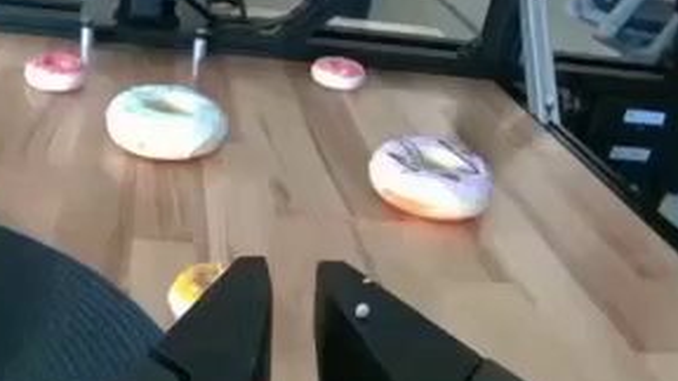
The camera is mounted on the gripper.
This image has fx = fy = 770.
1. in this photo, which way does the pale glazed donut located at (x=431, y=179) have to slide to end up at the small donut located at (x=55, y=69): right or left?
left
2. Should the small donut located at (x=55, y=69) go down or up in the frame in order to reach the pale glazed donut located at (x=431, y=179)?
down
3. Does the width of the pale glazed donut located at (x=431, y=179) exceed 5 cm? Write 1 for yes and 0 for no.
1
